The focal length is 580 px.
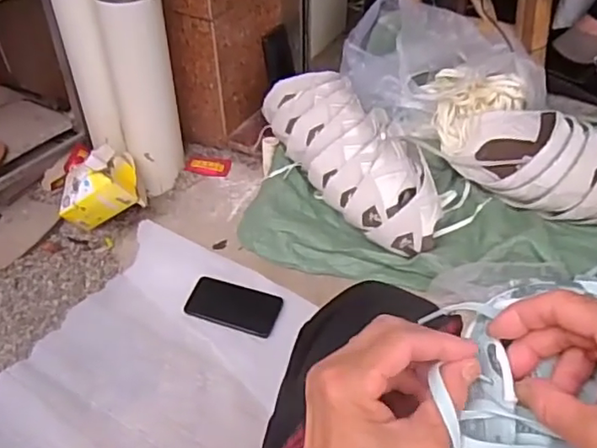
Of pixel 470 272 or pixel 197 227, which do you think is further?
pixel 197 227

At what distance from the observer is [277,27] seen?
1.187m

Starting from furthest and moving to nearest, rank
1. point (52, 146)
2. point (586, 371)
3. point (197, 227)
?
point (52, 146)
point (197, 227)
point (586, 371)

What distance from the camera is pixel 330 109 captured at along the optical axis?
97.2 cm

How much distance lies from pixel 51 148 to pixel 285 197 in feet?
1.799

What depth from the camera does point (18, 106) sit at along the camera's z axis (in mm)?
1326

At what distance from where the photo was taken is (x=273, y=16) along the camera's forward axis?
115.7 cm

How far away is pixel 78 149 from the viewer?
119.4 cm

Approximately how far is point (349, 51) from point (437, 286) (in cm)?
57.2

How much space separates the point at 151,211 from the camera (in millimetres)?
1117

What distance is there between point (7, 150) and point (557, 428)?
1131 millimetres

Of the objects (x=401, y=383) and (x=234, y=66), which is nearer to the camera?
(x=401, y=383)

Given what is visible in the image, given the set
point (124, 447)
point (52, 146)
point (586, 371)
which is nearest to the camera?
point (586, 371)

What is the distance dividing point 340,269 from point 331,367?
648 millimetres

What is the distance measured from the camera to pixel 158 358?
893 millimetres

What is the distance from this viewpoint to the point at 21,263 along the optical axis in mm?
1049

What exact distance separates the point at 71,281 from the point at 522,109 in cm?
86.6

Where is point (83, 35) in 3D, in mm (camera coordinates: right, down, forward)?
(-376, -327, 997)

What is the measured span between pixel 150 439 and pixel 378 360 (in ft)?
2.064

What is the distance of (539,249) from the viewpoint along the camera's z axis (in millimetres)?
885

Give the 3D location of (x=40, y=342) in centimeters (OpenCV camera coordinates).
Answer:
(-43.8, 20.1, 93.9)

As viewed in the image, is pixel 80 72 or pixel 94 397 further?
pixel 80 72

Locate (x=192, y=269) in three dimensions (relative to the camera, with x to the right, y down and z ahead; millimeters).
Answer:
(-186, 79, 987)
